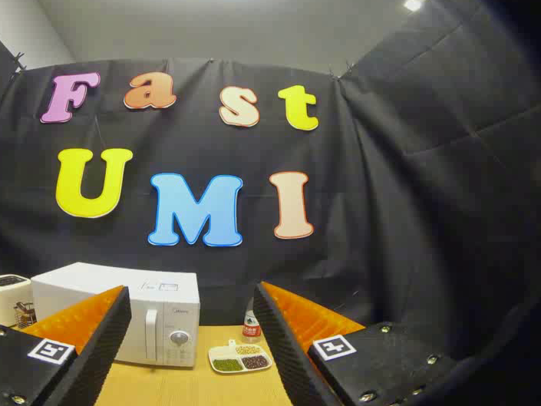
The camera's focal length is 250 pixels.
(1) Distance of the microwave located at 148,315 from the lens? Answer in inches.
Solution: roughly 16.9 in
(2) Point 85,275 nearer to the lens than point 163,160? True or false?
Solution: true
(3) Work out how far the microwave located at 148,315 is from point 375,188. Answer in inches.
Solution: roughly 36.5 in
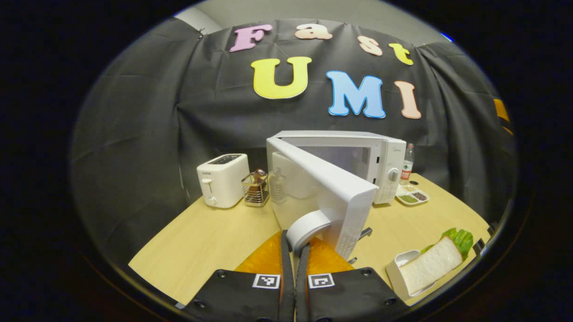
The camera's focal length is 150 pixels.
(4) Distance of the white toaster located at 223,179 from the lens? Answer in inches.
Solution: roughly 18.8 in
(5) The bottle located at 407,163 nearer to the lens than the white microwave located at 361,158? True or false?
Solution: false
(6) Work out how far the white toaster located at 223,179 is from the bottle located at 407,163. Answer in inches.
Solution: roughly 32.0 in
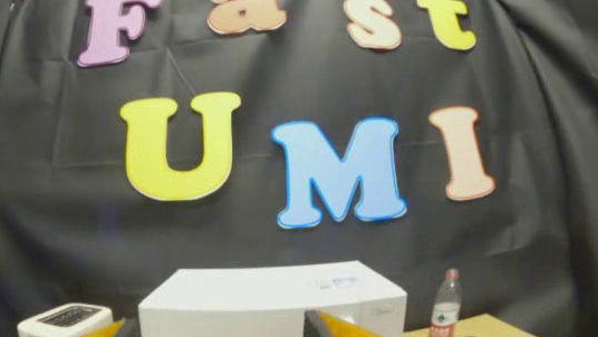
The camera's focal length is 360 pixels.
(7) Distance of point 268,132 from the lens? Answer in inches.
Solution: roughly 38.5 in
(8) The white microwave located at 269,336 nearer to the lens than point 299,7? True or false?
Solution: true
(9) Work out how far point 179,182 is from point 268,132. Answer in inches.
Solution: roughly 11.4 in
